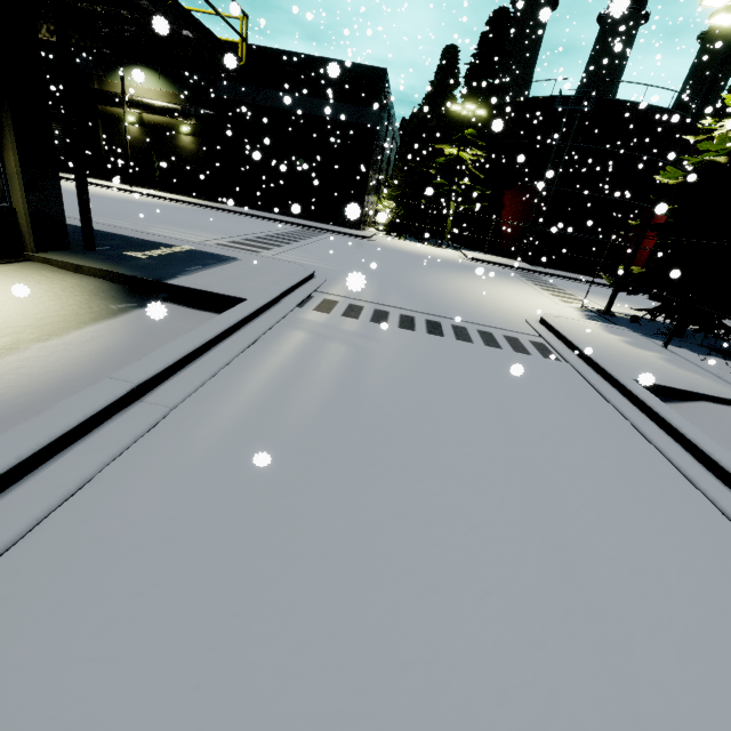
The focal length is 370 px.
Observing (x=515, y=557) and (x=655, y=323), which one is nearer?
(x=515, y=557)

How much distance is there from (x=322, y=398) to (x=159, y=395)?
2.00 metres

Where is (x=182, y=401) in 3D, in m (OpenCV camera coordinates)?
(-2.19, 0.43, 4.37)

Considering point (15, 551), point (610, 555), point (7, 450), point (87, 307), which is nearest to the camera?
point (15, 551)

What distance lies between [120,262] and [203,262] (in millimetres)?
2045

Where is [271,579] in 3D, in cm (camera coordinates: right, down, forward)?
(-68, 153, 262)

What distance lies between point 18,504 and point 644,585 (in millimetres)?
5093

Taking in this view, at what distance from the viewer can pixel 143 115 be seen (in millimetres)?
28828

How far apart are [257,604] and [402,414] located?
3041mm

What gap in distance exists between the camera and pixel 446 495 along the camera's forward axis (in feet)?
12.3

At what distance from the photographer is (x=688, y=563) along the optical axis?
347 cm

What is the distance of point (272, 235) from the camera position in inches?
782

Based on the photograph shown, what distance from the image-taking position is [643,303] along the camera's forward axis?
2175 cm

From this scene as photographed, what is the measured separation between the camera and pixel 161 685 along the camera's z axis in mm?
1985

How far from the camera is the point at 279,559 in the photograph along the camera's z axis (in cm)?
277

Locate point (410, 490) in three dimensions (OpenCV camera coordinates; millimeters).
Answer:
(459, 1272, 3717)

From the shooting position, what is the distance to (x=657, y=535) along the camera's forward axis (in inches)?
148

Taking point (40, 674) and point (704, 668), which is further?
point (704, 668)

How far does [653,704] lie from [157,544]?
352 cm

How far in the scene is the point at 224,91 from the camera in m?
27.4

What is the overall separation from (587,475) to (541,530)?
4.69 feet

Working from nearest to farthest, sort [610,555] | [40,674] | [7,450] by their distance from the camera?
[40,674] < [7,450] < [610,555]
